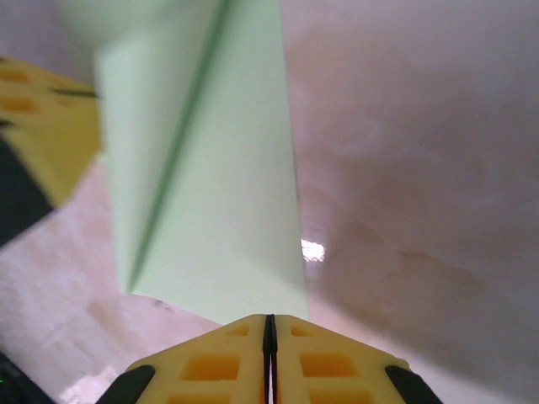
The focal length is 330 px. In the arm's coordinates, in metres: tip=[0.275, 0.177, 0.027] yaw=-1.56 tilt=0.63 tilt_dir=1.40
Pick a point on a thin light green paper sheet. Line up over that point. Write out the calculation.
Thin light green paper sheet: pixel (220, 254)
Spot straight below the gripper: (302, 301)
Error right in the image ≈ -0.034 m
Error up in the image ≈ 0.007 m
Image right, in the arm's axes = (cos(yaw), sin(yaw)) = (cos(-1.56), sin(-1.56)) = (0.011, -1.000)
Image up, in the arm's axes = (-sin(yaw), cos(yaw)) = (1.000, 0.011)
Move = error right × image right + error up × image up = -0.034 × (0.011, -1.000) + 0.007 × (1.000, 0.011) = (0.007, 0.034) m
New position = tip + move = (0.275, 0.177) + (0.007, 0.034) = (0.282, 0.211) m
Distance to move = √(0.007² + 0.034²) = 0.035 m
Lined up to begin with (within 0.02 m)? 0.035 ≥ 0.02, so no
